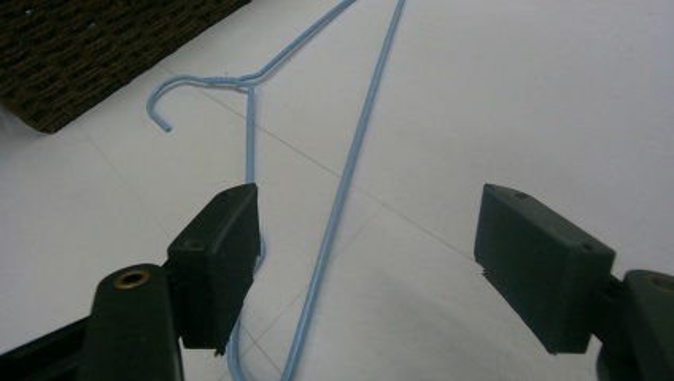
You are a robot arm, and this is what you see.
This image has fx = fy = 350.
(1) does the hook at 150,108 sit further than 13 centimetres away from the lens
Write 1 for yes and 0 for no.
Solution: 1
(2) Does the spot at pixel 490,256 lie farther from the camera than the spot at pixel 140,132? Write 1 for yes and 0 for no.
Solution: 0
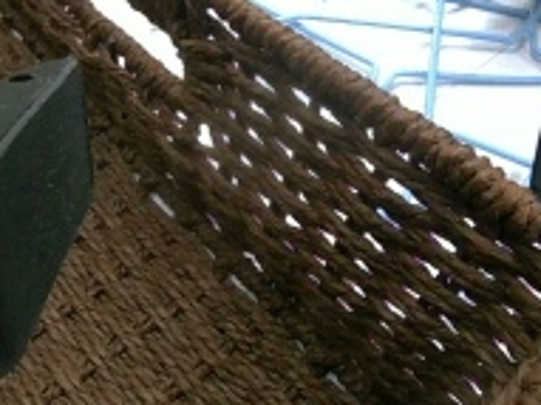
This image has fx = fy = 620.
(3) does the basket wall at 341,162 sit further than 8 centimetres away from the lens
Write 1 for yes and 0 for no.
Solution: 1
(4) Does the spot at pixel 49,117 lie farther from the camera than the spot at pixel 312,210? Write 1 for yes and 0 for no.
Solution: 0
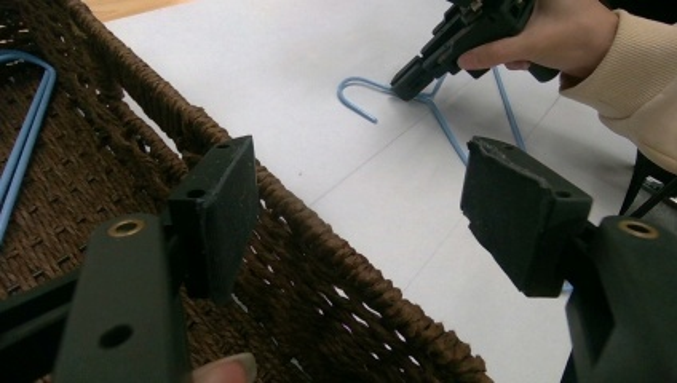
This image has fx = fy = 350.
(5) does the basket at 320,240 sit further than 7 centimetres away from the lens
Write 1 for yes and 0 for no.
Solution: 1
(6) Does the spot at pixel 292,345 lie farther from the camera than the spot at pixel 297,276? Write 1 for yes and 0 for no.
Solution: 1
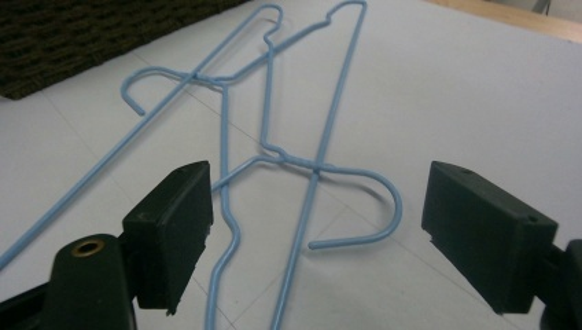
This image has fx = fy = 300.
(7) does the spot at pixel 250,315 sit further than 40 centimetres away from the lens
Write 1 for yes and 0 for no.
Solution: 0
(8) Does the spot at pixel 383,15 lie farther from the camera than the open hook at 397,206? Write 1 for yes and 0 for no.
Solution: 1
